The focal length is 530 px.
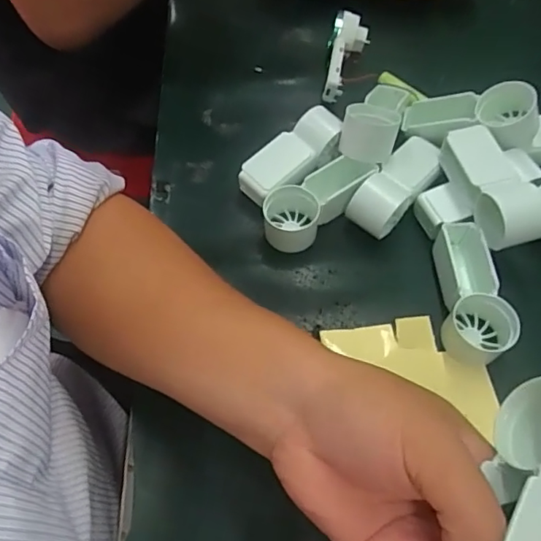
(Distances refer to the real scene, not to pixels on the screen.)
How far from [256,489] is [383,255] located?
0.190 metres

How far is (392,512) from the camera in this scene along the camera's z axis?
0.229 metres

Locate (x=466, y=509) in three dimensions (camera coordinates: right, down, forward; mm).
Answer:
(69, 84, 194)

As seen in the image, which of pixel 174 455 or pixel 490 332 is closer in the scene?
pixel 174 455

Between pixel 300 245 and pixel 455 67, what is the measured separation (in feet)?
1.329

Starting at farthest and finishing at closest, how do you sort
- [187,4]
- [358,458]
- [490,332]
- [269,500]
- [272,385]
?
[187,4], [490,332], [269,500], [272,385], [358,458]

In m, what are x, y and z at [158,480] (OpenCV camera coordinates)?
(-0.069, 0.127, 0.323)

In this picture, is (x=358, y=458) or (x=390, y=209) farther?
(x=390, y=209)

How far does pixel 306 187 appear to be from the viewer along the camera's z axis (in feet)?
1.273

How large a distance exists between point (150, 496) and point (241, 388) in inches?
4.76

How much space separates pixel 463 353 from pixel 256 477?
6.23 inches

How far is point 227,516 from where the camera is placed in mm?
315

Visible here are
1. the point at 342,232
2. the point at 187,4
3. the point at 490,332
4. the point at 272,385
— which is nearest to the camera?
the point at 272,385

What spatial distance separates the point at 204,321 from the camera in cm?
28.3

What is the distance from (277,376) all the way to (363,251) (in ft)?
0.605

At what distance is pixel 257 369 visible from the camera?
0.252 metres

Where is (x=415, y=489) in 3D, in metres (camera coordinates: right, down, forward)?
(0.054, 0.082, 0.205)

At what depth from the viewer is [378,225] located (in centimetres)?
38.3

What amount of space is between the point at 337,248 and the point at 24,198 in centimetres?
22.3

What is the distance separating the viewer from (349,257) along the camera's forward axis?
401 millimetres

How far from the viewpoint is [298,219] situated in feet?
1.359

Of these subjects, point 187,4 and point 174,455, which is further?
point 187,4

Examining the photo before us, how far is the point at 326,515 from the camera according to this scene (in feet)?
0.739
